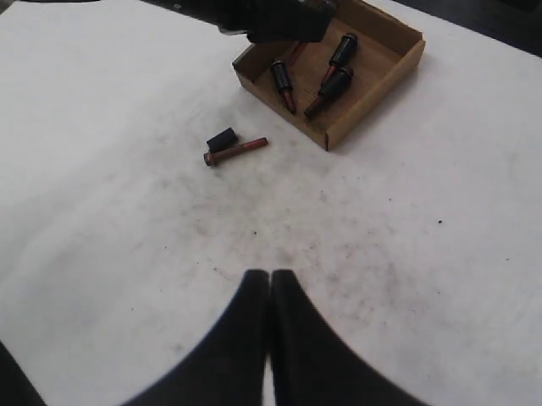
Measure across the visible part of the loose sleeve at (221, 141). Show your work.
Physical size ≈ 3.5 cm
Opposite edges: (208, 150), (235, 133)
Apparent size = √((235 − 208)² + (150 − 133)²) = 32 px
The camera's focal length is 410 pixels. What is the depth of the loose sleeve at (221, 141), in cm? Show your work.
Depth = focal length × physical size / apparent size = 410 × 3.5 / 32 = 44.8 cm
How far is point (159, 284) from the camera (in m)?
0.431
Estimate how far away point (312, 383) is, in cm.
6.5
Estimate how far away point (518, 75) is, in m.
0.443
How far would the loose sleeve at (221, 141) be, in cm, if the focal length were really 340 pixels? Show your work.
Depth = focal length × physical size / apparent size = 340 × 3.5 / 32 = 37.2 cm
